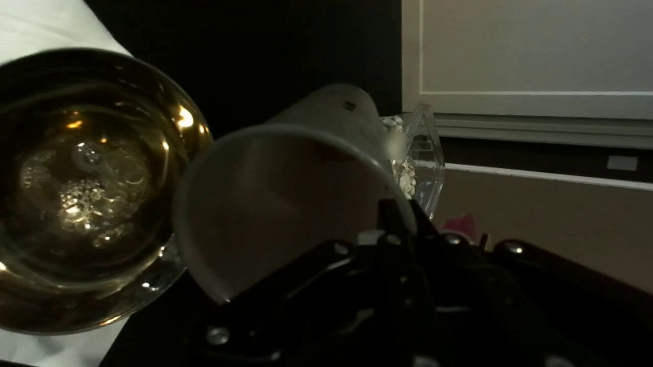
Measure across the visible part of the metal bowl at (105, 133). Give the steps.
Actual span: about 12.3 cm
Opposite edges: (106, 51), (106, 324)
Span in pixels = 324 - 51 = 273 px
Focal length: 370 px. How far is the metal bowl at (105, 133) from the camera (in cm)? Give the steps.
Depth = focal length * actual span / span in pixels = 370 * 12.3 / 273 = 16.7 cm
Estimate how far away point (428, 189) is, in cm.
59.1
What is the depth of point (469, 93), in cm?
186.1
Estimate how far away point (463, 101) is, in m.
1.89
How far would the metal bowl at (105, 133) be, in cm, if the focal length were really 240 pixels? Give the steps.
Depth = focal length * actual span / span in pixels = 240 * 12.3 / 273 = 10.8 cm
